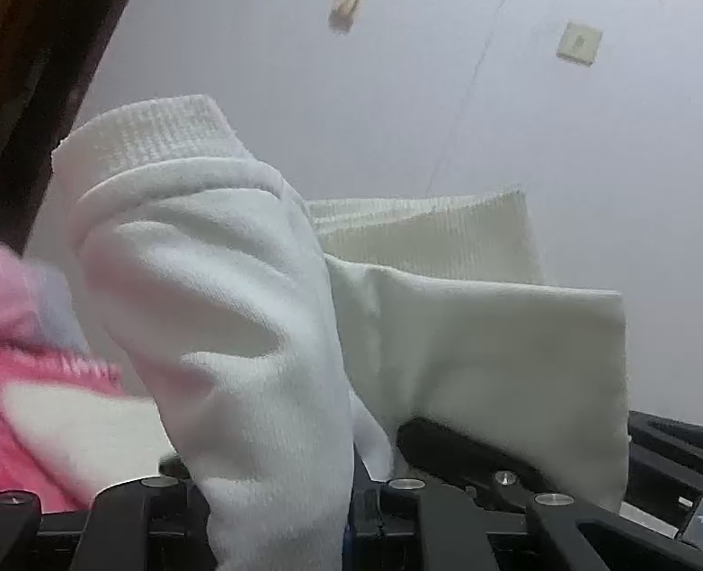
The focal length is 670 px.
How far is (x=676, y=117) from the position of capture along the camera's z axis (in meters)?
1.24

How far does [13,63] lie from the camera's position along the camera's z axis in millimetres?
2288

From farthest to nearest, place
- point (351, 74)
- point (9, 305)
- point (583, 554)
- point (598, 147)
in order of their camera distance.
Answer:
point (351, 74) > point (598, 147) > point (9, 305) > point (583, 554)

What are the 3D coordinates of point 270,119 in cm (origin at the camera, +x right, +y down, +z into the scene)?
(-20.6, -43.2, 169.3)

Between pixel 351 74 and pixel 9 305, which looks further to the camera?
pixel 351 74

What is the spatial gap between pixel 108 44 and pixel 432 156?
1234 millimetres

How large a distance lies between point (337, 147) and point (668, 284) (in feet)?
2.71

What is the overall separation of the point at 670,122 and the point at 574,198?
263 millimetres

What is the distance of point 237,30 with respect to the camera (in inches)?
69.86

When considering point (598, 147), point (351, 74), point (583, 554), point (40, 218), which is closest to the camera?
point (583, 554)

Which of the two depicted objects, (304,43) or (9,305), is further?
(304,43)

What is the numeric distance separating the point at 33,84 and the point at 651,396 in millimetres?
2247

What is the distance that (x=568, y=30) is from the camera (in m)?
1.35

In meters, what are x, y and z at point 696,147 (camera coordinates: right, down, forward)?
(0.706, -0.278, 1.215)

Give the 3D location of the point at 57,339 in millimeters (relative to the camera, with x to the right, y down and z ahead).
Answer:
(-376, 70, 803)

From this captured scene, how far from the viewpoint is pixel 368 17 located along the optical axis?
158.0 centimetres

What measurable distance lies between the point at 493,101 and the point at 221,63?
0.80 m

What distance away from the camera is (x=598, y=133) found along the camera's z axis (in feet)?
4.31

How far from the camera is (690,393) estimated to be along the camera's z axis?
119.7 centimetres

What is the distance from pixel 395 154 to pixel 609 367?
55.47 inches

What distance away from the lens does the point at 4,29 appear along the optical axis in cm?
231.7

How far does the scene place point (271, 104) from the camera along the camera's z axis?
66.76 inches

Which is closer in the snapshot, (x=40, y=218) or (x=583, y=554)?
(x=583, y=554)
